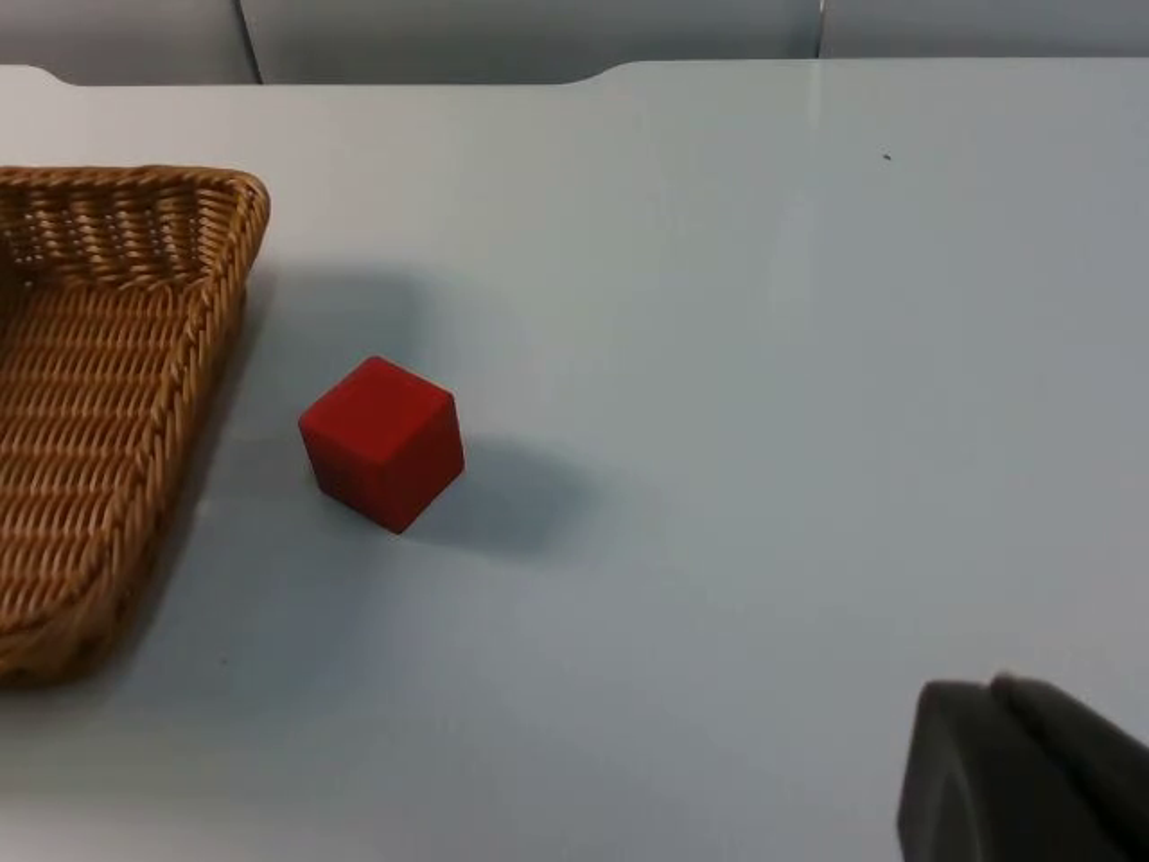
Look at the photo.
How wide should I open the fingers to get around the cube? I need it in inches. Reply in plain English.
A gripper closing on the cube needs an opening of about 2.7 inches.
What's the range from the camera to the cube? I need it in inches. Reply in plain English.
Along the camera's viewing axis, the cube is 18.2 inches out.
